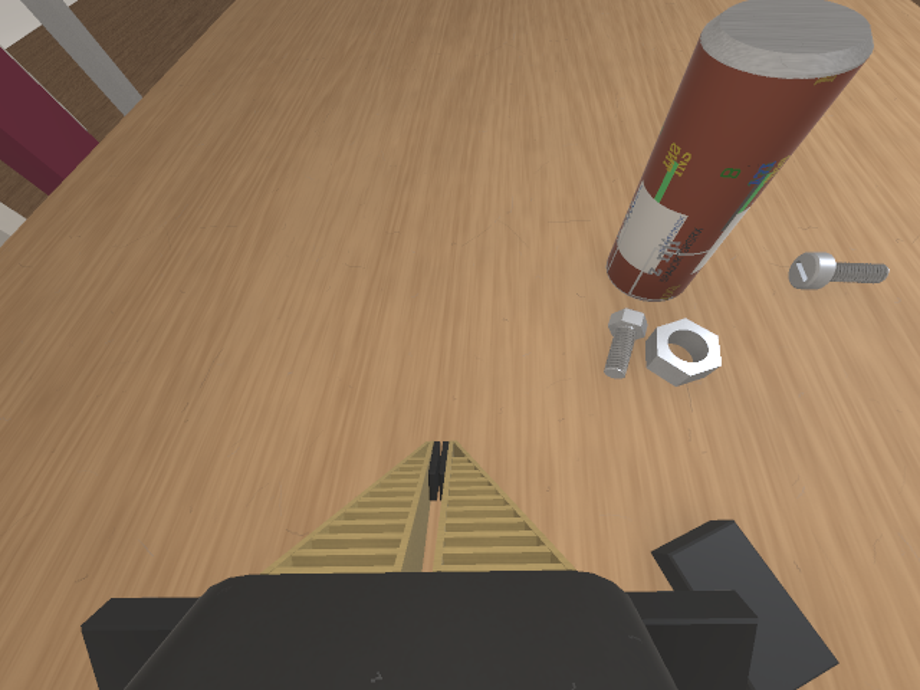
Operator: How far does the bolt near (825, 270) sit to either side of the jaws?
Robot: Right by 0.222 m
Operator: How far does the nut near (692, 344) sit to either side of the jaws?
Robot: Right by 0.143 m
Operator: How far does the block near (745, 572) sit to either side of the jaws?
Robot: Right by 0.122 m
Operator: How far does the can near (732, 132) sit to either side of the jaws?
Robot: Right by 0.110 m
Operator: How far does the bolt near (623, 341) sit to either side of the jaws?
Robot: Right by 0.101 m
